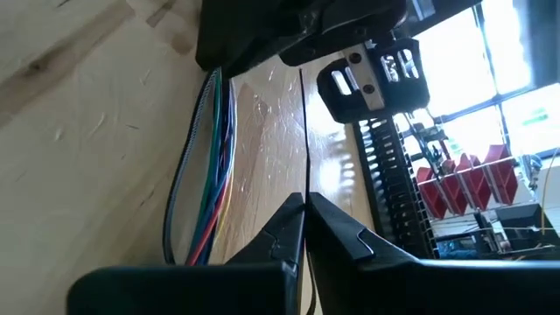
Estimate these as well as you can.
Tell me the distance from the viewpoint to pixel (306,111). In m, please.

Looks like 0.293 metres.

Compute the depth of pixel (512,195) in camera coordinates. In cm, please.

I'd say 329.3 centimetres.

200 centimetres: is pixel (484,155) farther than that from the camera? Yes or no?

yes

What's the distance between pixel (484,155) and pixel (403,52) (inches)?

~159.2 inches

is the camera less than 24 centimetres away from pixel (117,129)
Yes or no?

yes

